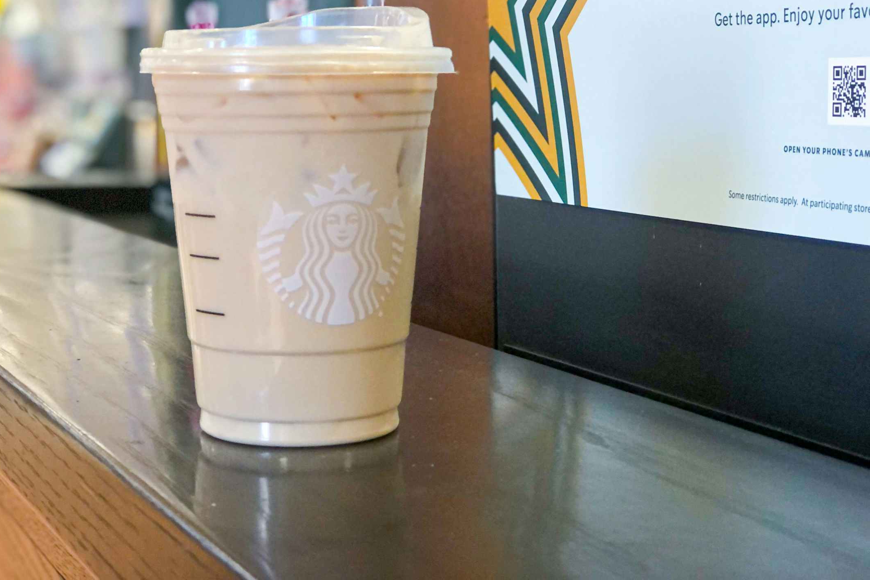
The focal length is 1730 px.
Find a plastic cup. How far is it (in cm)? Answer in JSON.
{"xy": [298, 214], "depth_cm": 56.1}
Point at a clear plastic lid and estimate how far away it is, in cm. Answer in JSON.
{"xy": [308, 46], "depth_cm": 55.3}
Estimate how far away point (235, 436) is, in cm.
58.4
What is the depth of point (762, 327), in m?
0.632
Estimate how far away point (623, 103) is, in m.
0.686
